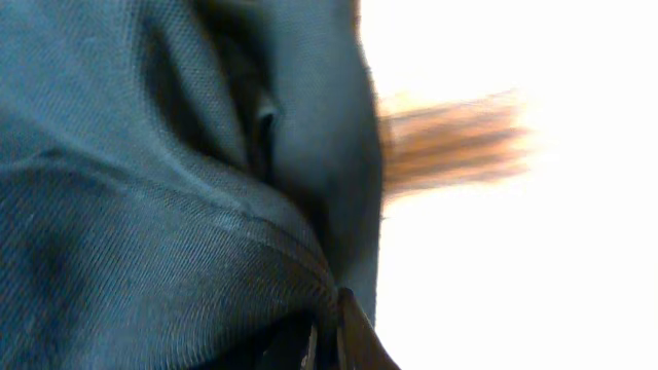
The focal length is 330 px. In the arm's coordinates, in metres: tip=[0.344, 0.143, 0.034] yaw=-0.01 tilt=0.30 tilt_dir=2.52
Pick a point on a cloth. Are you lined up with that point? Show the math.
Cloth: pixel (190, 159)
Going straight down, the gripper lands at: (346, 257)
Offset right in the image ~ -0.047 m
Offset up in the image ~ 0.038 m
Image right, in the arm's axes = (cos(yaw), sin(yaw)) = (cos(-0.01), sin(-0.01)) = (1.000, -0.010)
Image up, in the arm's axes = (-sin(yaw), cos(yaw)) = (0.010, 1.000)
Move = offset right * image right + offset up * image up = -0.047 * (1.000, -0.010) + 0.038 * (0.010, 1.000) = (-0.047, 0.038) m
New position = tip + move = (0.344, 0.143) + (-0.047, 0.038) = (0.297, 0.181) m
Length of the move = sqrt((-0.047)**2 + 0.038**2) = 0.060 m
Lined up (within 0.02 m)? 0.060 >= 0.02, so no
